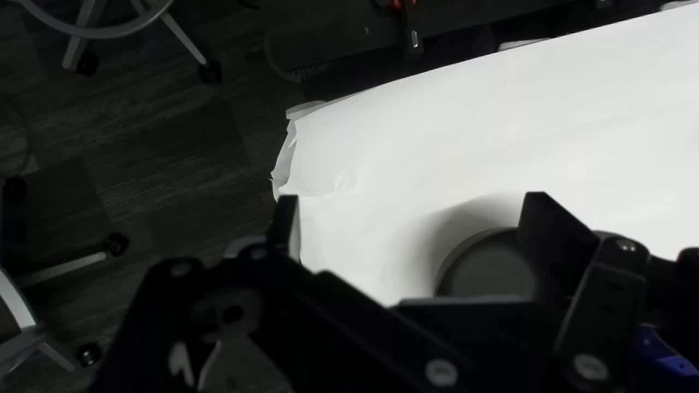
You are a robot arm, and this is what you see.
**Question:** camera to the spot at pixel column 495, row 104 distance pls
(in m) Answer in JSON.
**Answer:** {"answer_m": 0.46}

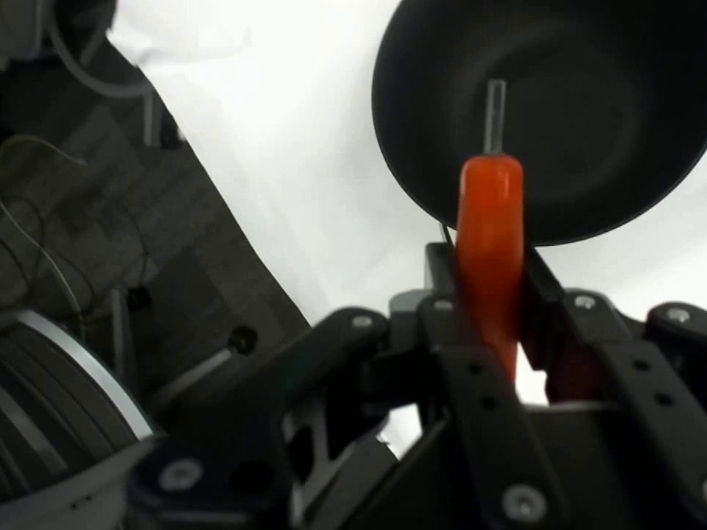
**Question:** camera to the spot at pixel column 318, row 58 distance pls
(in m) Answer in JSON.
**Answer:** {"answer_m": 0.43}

